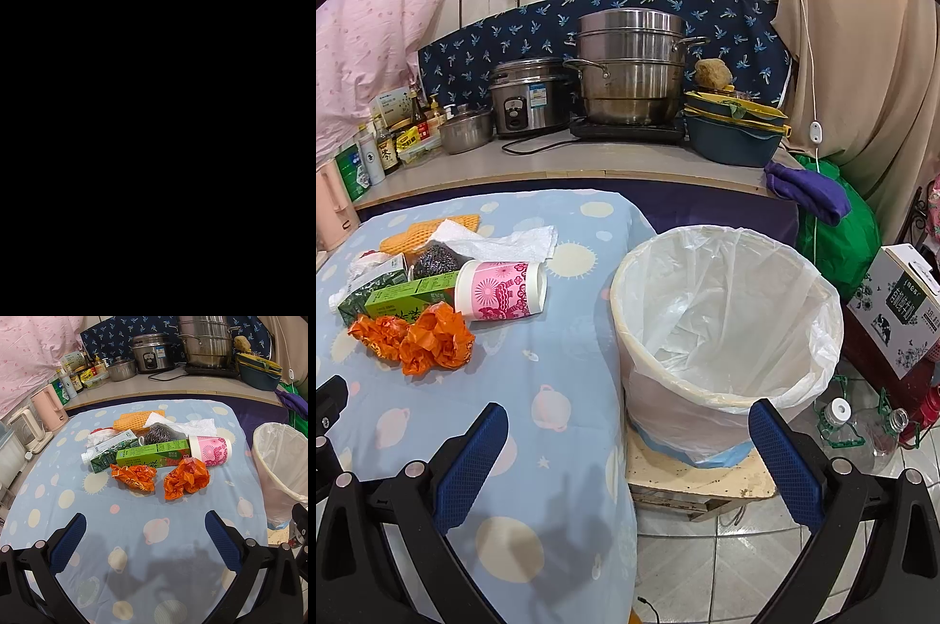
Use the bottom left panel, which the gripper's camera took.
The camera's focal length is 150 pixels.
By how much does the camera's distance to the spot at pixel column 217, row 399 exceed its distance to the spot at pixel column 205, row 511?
Around 24.9 centimeters

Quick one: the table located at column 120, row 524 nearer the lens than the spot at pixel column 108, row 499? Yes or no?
Yes

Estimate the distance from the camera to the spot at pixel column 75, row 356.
Around 77.3 centimeters

